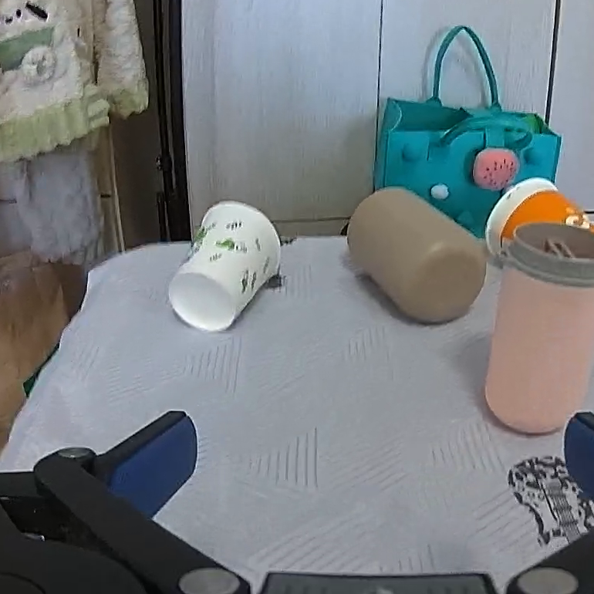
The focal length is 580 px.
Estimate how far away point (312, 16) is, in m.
0.899
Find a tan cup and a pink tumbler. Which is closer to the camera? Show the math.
Tan cup: pixel (420, 257), depth ≈ 39.0 cm
Pink tumbler: pixel (558, 281), depth ≈ 27.1 cm
Depths: 27.1 < 39.0
Closer: pink tumbler
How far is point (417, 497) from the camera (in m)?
0.272
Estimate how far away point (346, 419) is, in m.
0.322
